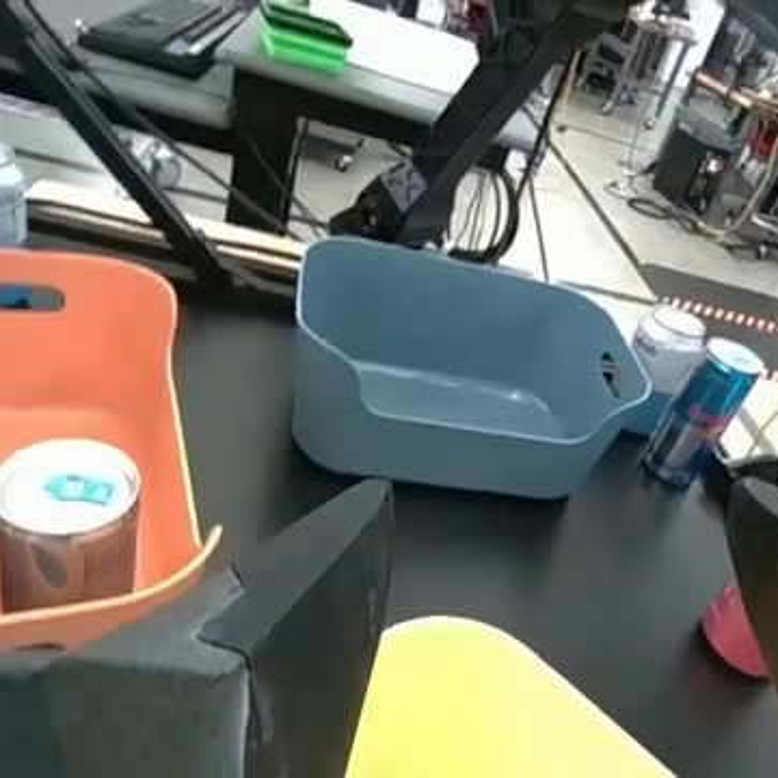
<question>In terms of actual physical length, which is longer, the blue bin seen at (470, 377) or the blue can seen at (720, 381)?</question>
<answer>the blue bin</answer>
<question>left or right: which way does the blue bin seen at (470, 377) go to reach the blue can seen at (720, 381)?</question>
<answer>right</answer>
